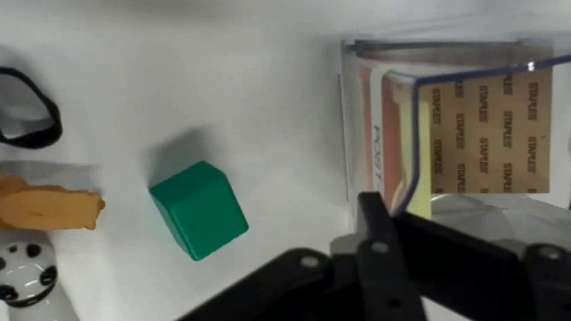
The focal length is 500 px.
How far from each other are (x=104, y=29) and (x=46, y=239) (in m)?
0.092

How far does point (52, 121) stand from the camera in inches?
7.99

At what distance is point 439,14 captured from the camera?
0.296m

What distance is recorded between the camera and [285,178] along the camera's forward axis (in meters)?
0.270

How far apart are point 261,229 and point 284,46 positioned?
9.7 cm

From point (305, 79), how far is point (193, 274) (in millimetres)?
116

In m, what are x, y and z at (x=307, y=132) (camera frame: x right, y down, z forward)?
(0.012, -0.015, 0.270)

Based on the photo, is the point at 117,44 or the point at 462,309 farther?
the point at 117,44

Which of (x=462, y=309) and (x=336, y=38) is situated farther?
(x=336, y=38)

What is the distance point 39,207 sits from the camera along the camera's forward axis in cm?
19.9

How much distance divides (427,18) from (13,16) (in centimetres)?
21.4

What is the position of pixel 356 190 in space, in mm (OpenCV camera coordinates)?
(36, 15, 253)

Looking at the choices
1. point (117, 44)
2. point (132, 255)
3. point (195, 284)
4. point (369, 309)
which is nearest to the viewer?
point (369, 309)

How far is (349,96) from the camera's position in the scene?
0.255 meters

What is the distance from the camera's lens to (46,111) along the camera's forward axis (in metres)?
0.203

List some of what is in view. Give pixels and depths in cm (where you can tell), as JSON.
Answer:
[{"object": "clear drawer", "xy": [416, 130]}, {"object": "green block", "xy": [201, 212], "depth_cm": 21.9}]

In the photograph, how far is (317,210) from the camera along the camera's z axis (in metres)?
0.286

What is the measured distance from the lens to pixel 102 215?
22.6 cm
